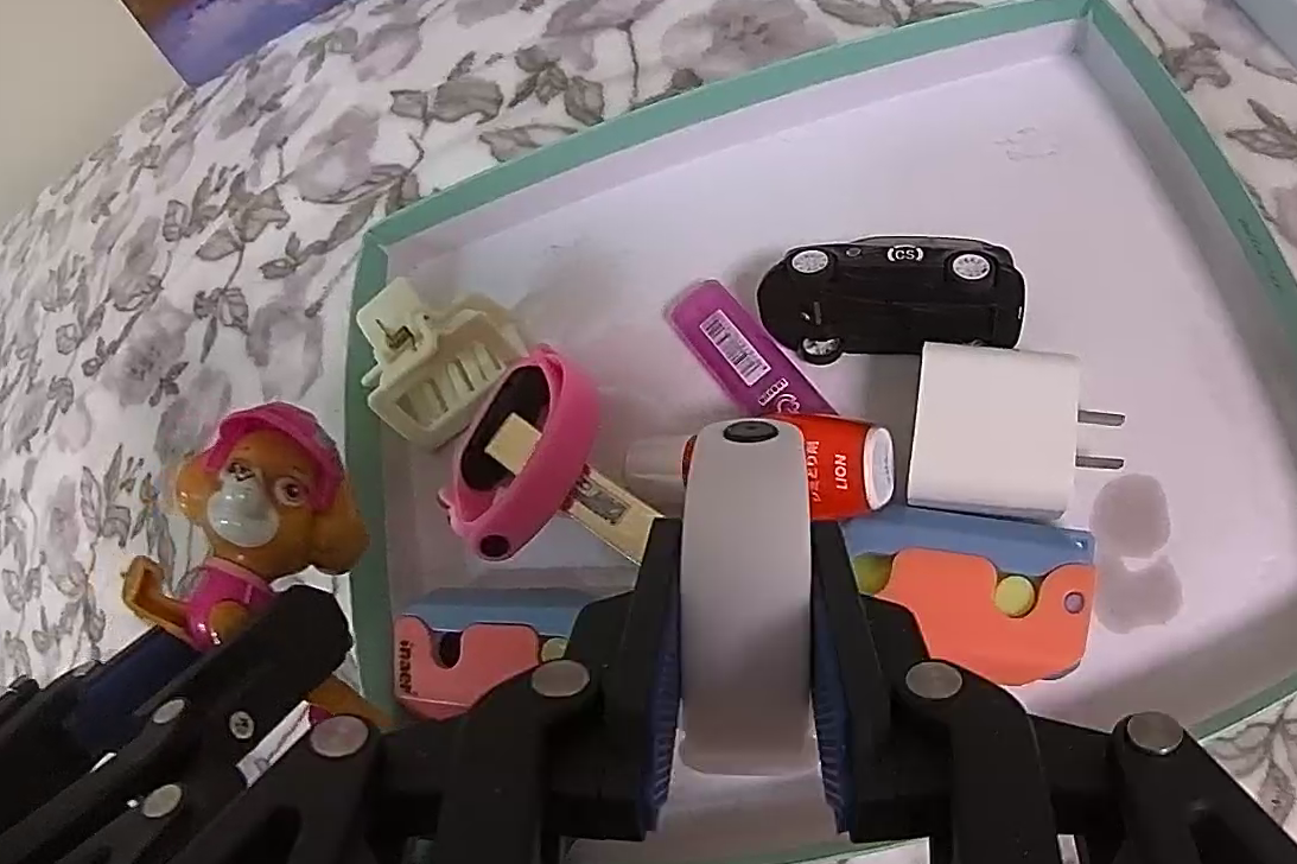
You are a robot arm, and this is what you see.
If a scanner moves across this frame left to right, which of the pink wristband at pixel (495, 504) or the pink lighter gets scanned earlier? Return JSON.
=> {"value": "the pink wristband"}
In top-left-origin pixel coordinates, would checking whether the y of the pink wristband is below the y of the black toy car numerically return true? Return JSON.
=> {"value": "no"}
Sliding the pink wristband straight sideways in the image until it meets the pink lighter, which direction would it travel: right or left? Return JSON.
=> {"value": "right"}
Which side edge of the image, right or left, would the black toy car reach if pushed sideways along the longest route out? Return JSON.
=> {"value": "left"}
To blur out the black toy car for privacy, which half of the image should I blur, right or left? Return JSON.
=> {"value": "right"}
